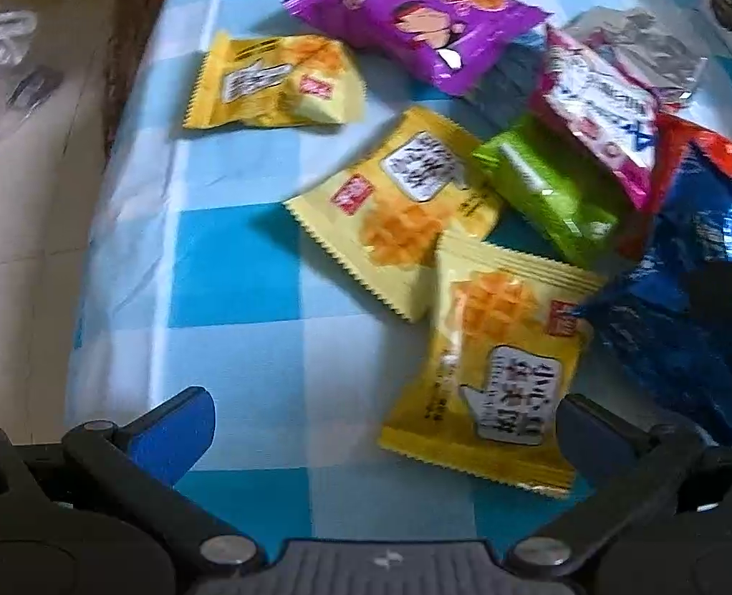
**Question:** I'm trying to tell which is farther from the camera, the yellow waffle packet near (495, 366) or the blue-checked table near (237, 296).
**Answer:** blue-checked table

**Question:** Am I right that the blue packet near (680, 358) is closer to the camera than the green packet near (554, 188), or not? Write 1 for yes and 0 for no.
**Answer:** 1

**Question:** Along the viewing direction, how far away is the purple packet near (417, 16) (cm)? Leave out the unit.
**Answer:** 23.3

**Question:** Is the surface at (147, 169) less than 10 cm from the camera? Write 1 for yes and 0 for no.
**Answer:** 0

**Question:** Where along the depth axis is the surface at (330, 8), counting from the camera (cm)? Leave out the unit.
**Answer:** 24.8

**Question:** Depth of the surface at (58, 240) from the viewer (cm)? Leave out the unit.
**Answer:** 53.7

